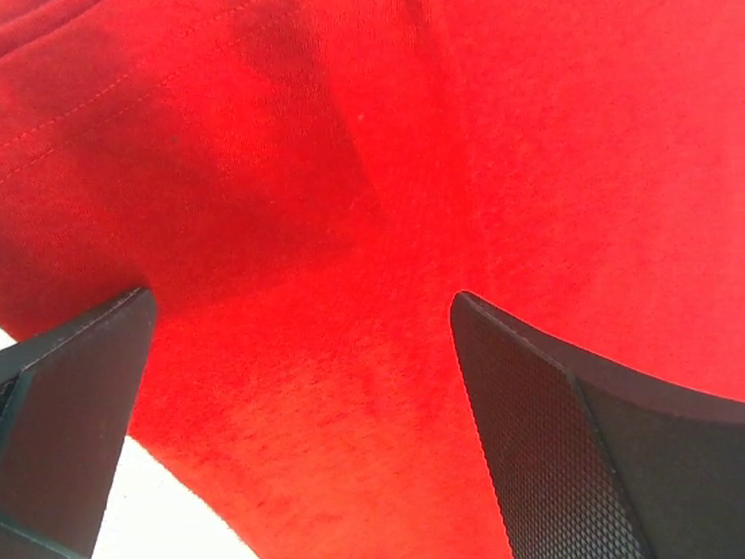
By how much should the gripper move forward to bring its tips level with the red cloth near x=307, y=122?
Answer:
Around 32 millimeters.
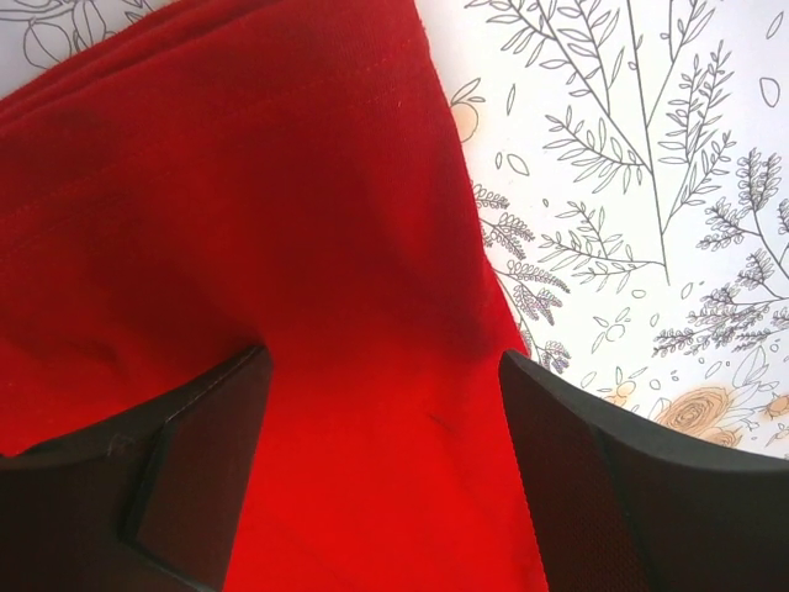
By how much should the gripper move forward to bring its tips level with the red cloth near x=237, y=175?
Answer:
Around 14 millimeters.
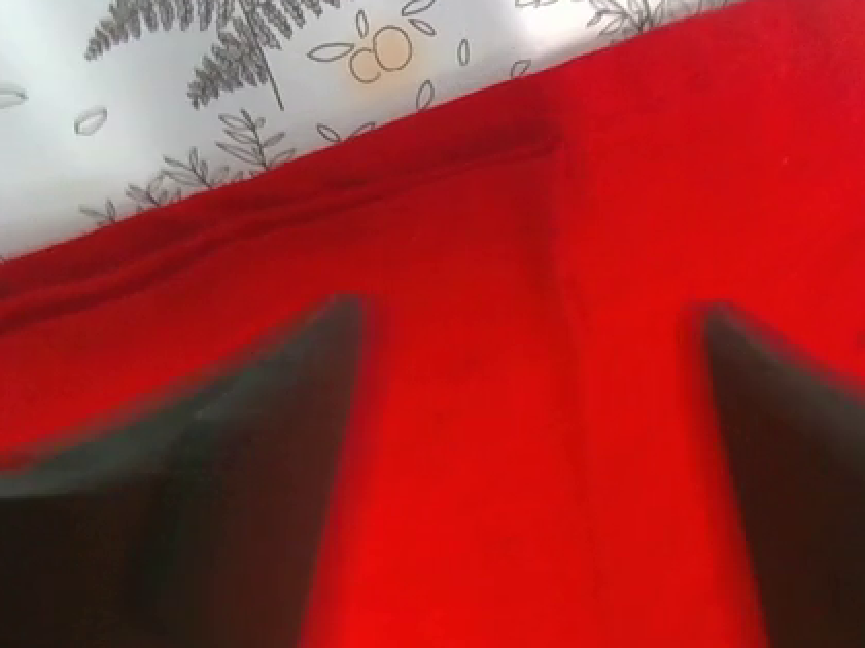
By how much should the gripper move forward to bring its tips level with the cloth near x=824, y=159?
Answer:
Around 63 millimeters.
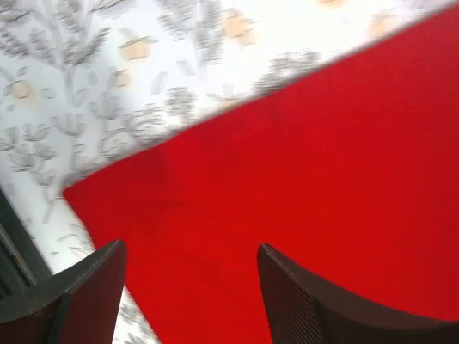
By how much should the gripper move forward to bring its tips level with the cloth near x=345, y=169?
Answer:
Around 108 millimeters.
